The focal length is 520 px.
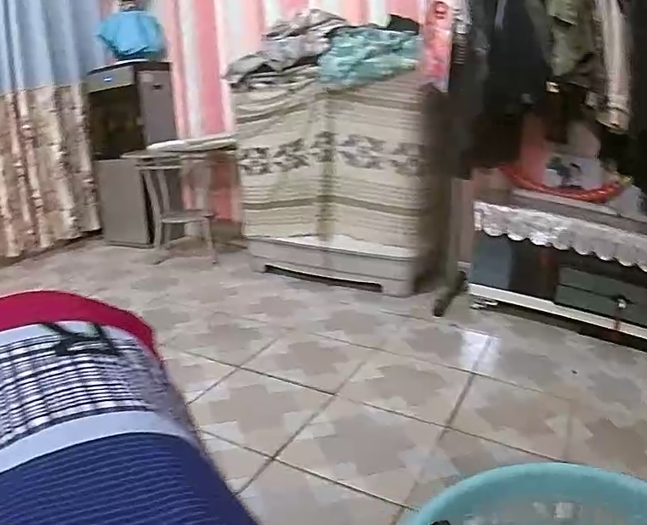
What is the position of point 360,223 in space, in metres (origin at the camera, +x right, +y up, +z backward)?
(0.142, 0.147, -1.968)

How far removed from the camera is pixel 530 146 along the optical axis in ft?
6.56

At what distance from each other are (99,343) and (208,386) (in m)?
0.95

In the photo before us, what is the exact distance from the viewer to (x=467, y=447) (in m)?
1.11

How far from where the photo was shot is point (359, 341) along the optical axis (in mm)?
1621

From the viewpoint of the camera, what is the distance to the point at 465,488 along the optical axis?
27.5cm

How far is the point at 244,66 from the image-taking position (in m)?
1.96

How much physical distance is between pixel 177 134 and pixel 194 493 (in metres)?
2.75

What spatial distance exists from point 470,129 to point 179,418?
1.49 meters

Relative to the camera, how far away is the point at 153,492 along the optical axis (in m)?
0.26

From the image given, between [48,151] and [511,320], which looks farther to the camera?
[48,151]

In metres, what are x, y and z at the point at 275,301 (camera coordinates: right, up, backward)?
(-0.179, -0.143, -1.932)

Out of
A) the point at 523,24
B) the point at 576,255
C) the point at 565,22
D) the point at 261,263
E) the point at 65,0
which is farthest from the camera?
the point at 65,0

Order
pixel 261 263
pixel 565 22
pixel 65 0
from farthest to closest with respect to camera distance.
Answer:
pixel 65 0 → pixel 261 263 → pixel 565 22

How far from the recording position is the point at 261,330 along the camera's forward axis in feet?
5.53

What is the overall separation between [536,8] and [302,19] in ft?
3.07

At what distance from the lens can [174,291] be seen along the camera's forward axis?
2.02m

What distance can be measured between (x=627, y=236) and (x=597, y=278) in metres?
0.19

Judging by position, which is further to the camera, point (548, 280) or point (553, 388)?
point (548, 280)

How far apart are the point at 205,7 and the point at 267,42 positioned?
2.801 ft

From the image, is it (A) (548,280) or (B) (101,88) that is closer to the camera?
(A) (548,280)

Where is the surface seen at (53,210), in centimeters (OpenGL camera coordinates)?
(-147.3, 34.7, -265.7)

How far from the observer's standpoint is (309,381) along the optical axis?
1.38 m
